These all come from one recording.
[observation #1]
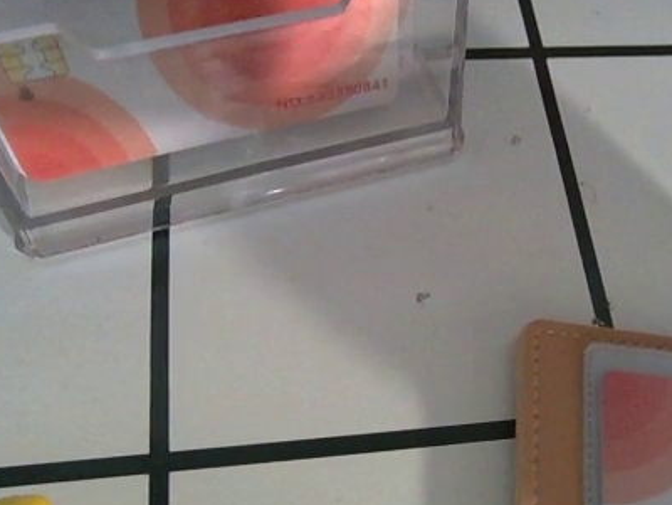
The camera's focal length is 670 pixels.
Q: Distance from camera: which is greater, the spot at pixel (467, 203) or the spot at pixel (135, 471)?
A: The spot at pixel (467, 203).
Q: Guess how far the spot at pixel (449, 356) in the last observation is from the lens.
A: 144 mm.
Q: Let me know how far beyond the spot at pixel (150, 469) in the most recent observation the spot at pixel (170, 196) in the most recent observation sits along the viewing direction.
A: 26 mm.
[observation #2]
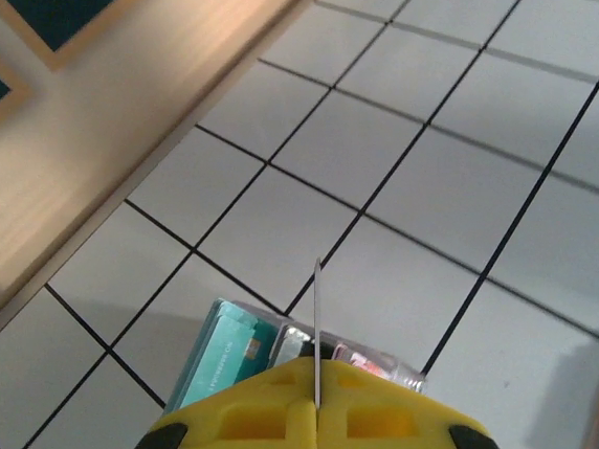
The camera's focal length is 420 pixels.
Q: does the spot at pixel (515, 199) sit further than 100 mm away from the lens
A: Yes.
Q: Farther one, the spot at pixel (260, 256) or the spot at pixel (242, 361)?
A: The spot at pixel (260, 256).
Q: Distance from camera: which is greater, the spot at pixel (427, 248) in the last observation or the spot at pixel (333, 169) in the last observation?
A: The spot at pixel (333, 169) in the last observation.
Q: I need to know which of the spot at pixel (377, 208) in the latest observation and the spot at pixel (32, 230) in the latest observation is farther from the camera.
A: The spot at pixel (32, 230) in the latest observation.
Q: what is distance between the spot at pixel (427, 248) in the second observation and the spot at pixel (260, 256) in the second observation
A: 128 mm.
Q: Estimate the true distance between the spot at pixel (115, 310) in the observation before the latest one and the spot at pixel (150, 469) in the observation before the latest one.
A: 35 mm.
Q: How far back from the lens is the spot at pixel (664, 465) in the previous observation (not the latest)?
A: 134 mm.
